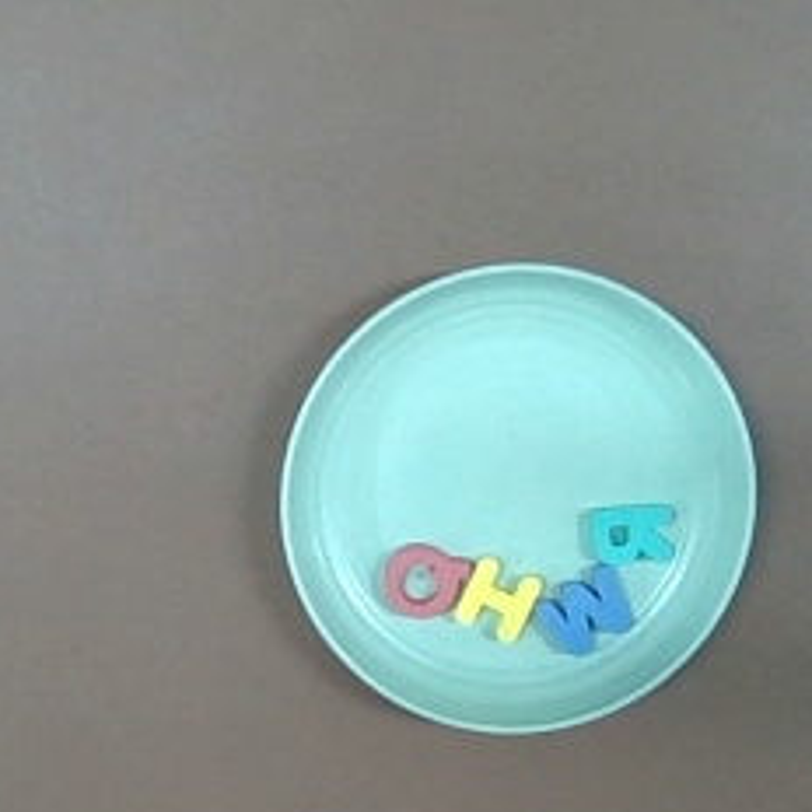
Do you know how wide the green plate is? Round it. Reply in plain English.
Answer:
20 centimetres or so.
